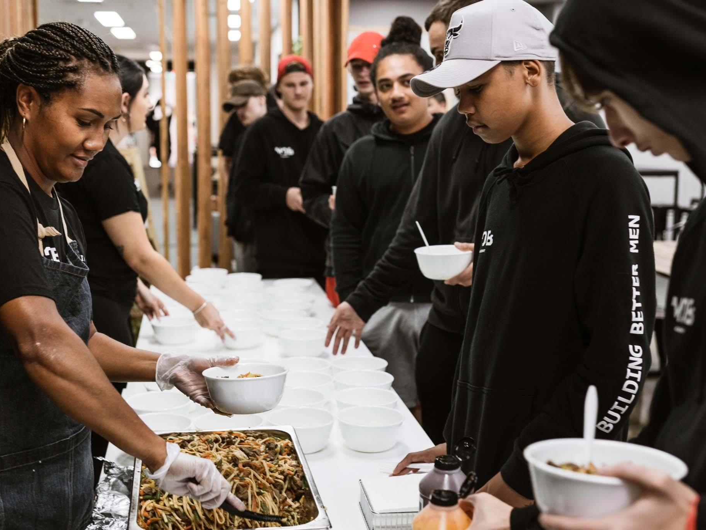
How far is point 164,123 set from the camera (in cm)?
549

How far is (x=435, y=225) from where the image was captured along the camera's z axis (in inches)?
97.8

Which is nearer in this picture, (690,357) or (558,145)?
(690,357)

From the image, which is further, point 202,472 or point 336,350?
point 336,350

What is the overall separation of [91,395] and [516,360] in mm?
763

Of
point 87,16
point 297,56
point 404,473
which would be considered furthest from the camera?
point 297,56

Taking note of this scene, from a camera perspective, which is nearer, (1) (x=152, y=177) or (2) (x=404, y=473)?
(2) (x=404, y=473)

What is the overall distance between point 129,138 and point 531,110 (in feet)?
10.8

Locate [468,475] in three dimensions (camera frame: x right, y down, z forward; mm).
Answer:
(164, 298, 1080)

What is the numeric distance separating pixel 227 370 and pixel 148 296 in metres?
1.46

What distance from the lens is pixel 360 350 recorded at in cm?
271

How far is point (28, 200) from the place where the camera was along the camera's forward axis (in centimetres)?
137

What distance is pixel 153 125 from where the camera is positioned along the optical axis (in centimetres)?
560

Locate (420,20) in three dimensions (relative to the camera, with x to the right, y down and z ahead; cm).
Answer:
(72, -260, 814)

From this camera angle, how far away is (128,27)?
5.10 metres

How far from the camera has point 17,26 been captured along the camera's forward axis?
396 centimetres

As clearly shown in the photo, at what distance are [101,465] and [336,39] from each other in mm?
4408

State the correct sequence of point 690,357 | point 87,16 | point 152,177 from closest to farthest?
point 690,357 → point 87,16 → point 152,177

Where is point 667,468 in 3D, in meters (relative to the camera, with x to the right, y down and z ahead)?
(0.31, 0.20, 0.75)

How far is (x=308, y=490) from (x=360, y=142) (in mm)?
2093

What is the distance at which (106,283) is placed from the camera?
2717mm

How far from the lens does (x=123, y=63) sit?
3.01 m

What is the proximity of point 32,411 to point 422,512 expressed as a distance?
0.78 metres
